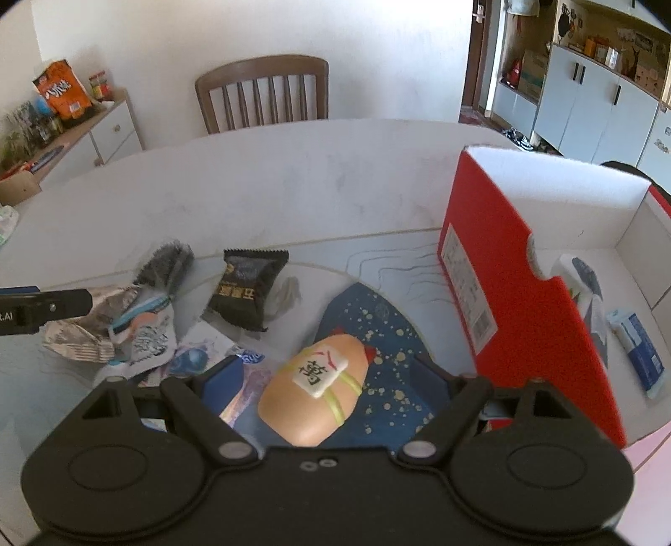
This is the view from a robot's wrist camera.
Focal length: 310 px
Operator: Find the distance between the spot at (225, 393) and the red box near (532, 294).
a: 35.8 cm
b: 23.3 cm
c: 15.2 cm
Robot: c
Operator: Depth of the red box near (532, 294) from the viewer?
a: 6.0 cm
b: 20.9 cm
c: 9.1 cm
d: 13.8 cm
Robot: d
Operator: What is the distance between the camera and the bread-shaped toy near (313, 399)?
a: 33.9 cm
b: 15.7 cm
Robot: b
Operator: Quick one: depth of the spot at (153, 71)?
a: 25.7 cm
b: 78.1 cm
c: 44.8 cm
d: 14.7 cm
Robot: b
Operator: Which one's nearer, the spot at (456, 74) or the spot at (225, 393)?
a: the spot at (225, 393)
b: the spot at (456, 74)
Robot: a
Operator: how far away is the spot at (338, 114) from the camera in this shot
a: 105.3 cm
b: 57.0 cm
Robot: a
Operator: Tell me which of the spot at (285, 376) and the spot at (110, 115) is more distant from the lens.
a: the spot at (285, 376)
b: the spot at (110, 115)
Robot: b
